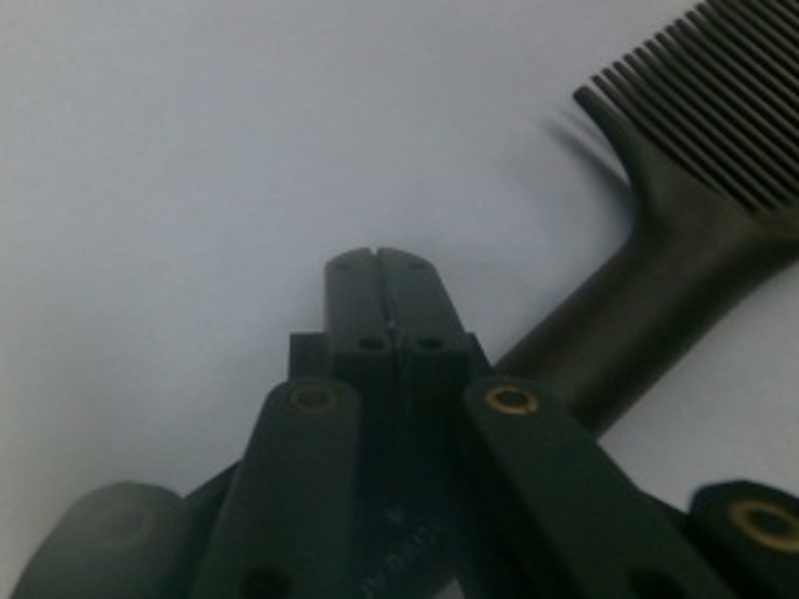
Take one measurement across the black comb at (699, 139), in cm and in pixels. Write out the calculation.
Physical span ≈ 4.8 cm
Opposite edges: (634, 54), (791, 259)
Span in pixels = sqrt((791 - 634)^2 + (259 - 54)^2) = 258 px
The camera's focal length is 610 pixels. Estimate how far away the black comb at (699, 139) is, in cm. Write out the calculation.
Depth = focal length * physical span / span in pixels = 610 * 4.8 / 258 = 11.3 cm
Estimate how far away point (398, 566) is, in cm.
7.7
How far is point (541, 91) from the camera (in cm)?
12.2
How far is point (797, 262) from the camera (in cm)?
11.0
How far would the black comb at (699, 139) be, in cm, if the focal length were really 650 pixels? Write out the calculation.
Depth = focal length * physical span / span in pixels = 650 * 4.8 / 258 = 12.1 cm
